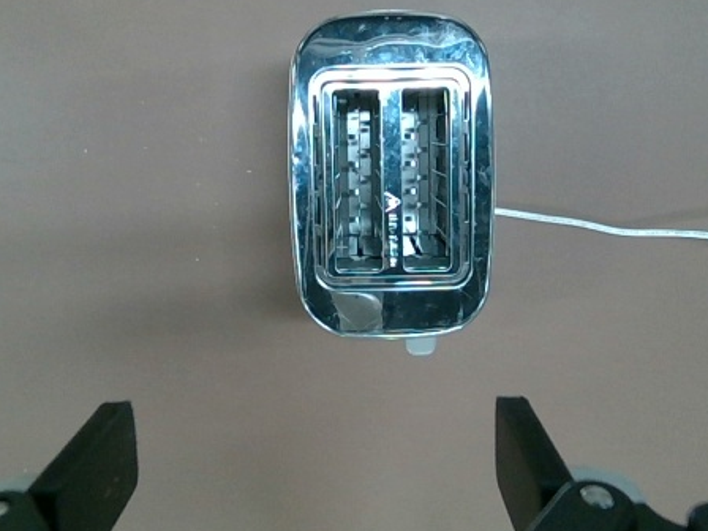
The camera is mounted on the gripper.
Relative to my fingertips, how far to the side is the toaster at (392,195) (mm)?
42 mm right
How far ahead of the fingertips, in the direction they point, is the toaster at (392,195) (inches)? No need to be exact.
12 in
